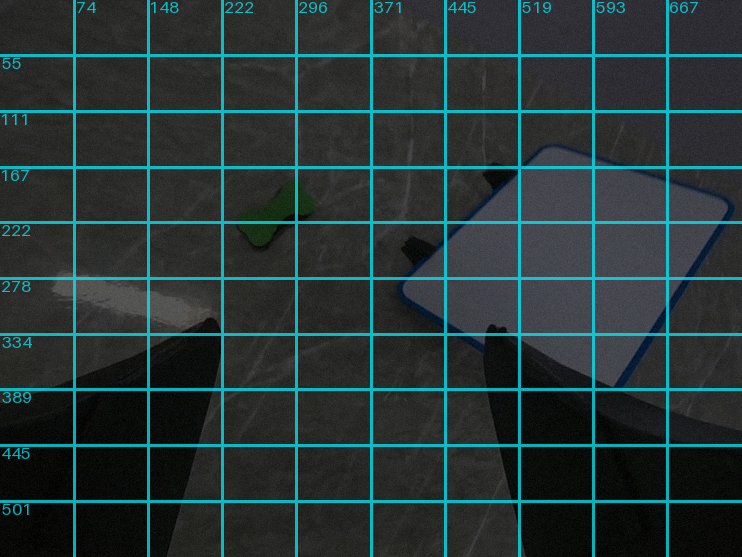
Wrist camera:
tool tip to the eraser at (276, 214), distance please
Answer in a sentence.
The Euclidean distance from the gripper fingertips to the eraser at (276, 214) is 0.295 m.
